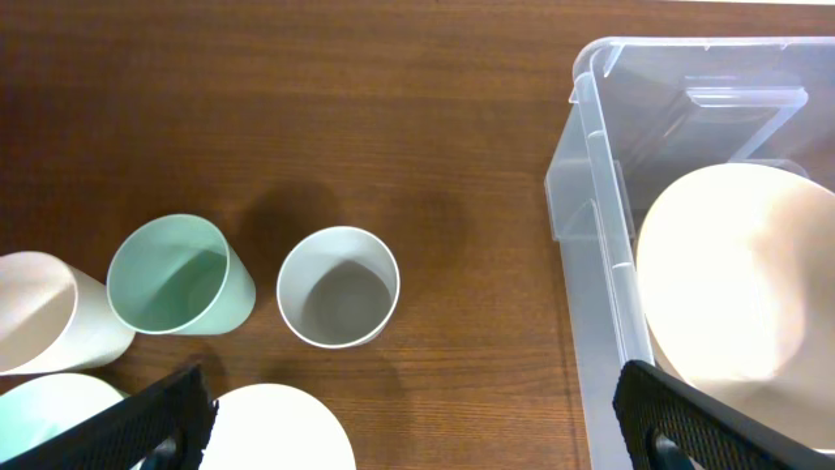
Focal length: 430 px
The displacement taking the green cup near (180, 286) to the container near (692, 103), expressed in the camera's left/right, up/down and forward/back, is 38.6 centimeters to the right, 13.6 centimeters up and 2.0 centimeters back.
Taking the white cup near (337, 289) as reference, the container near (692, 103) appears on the right side in the photo.
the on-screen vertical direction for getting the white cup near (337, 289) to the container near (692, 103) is up
